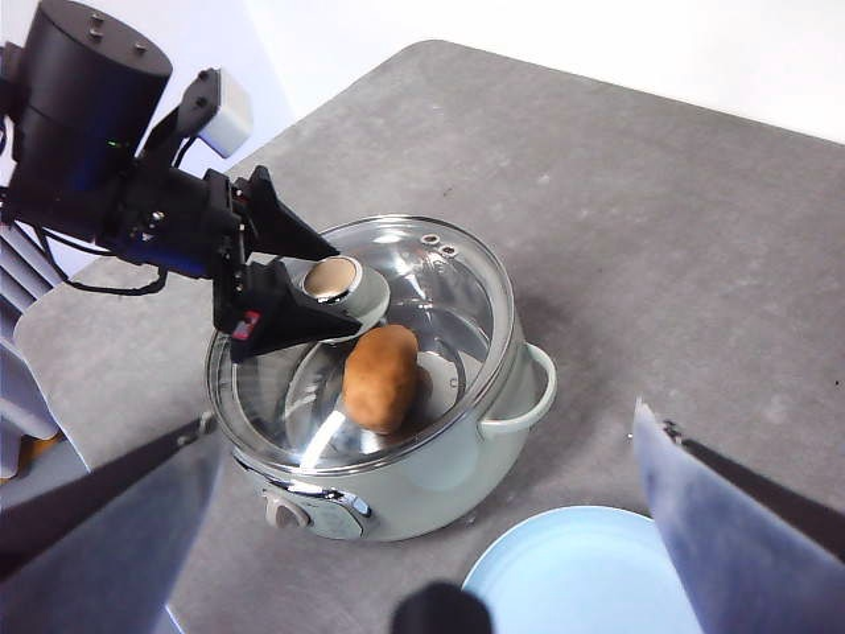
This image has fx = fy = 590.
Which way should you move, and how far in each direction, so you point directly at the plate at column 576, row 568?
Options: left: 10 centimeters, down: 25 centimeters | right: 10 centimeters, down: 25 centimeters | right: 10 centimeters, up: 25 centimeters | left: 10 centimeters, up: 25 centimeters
right: 10 centimeters, down: 25 centimeters
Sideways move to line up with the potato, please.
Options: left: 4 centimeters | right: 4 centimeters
left: 4 centimeters
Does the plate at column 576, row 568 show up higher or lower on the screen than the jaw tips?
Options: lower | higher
lower
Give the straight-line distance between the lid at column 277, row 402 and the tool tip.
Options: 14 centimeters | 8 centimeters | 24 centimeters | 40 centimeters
40 centimeters
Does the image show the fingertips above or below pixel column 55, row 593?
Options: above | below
above
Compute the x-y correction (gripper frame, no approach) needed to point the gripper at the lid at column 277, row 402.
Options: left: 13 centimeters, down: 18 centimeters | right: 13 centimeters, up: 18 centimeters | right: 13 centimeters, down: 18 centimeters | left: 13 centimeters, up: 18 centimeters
left: 13 centimeters, down: 18 centimeters
